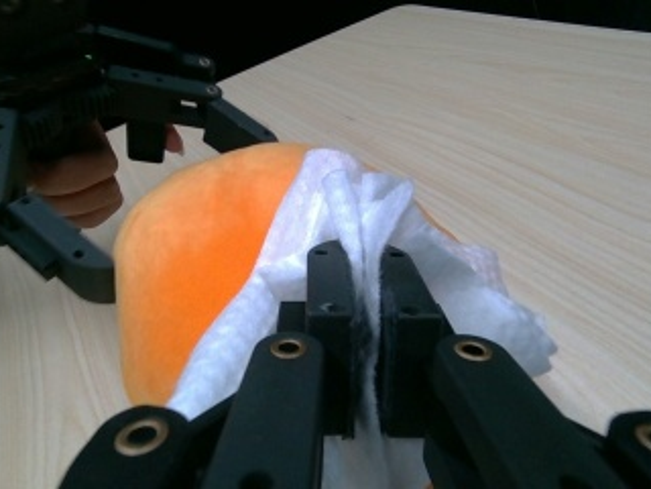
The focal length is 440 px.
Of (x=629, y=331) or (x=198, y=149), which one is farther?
(x=198, y=149)

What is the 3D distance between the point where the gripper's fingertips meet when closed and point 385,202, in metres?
0.020

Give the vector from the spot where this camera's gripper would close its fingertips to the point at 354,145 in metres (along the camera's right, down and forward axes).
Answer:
(0.018, -0.085, 0.241)

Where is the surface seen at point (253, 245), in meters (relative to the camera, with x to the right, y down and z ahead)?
(-0.019, 0.000, 0.113)

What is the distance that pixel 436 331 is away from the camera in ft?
0.241

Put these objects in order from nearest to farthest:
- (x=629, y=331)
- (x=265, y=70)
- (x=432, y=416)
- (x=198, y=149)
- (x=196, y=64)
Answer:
(x=432, y=416) → (x=629, y=331) → (x=196, y=64) → (x=198, y=149) → (x=265, y=70)

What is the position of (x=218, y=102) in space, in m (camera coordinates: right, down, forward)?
(-0.050, -0.067, 0.206)

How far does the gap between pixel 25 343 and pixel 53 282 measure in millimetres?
52

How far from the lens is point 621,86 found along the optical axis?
0.340m

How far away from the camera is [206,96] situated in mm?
202

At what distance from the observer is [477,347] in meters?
0.070

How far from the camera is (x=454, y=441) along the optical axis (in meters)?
0.063

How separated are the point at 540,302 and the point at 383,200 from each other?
132 millimetres

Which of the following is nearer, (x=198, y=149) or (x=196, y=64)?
(x=196, y=64)

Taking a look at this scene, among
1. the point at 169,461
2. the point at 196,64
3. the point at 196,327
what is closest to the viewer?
the point at 169,461

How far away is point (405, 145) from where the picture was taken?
13.30 inches

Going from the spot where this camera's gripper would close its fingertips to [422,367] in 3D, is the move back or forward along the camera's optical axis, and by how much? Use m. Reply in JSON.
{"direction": "back", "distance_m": 0.038}

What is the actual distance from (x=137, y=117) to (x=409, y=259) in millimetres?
162

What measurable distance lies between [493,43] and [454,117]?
0.516 feet

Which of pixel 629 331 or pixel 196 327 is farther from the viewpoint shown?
pixel 629 331

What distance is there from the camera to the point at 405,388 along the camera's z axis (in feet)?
0.248

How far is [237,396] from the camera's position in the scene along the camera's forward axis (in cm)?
5.8

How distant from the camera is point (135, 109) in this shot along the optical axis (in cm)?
19.8

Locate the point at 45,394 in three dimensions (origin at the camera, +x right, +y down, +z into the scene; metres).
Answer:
(-0.147, 0.079, 0.226)

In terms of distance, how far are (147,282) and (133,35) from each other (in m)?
0.156

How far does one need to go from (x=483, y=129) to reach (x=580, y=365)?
0.666 ft

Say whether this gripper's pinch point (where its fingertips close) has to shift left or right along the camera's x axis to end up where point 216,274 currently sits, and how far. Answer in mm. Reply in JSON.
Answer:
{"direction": "left", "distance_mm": 32}
